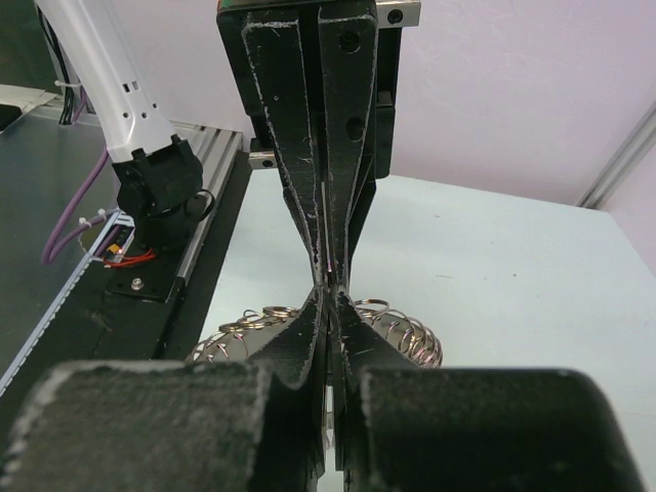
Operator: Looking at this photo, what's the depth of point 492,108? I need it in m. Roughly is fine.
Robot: About 0.70 metres
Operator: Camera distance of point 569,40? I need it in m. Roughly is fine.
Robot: About 0.62 metres
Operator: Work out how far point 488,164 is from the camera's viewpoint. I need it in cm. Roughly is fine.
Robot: About 78 centimetres
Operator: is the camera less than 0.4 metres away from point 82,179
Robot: No
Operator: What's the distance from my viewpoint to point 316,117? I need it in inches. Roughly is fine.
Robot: About 7 inches
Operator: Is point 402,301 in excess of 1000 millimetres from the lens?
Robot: No
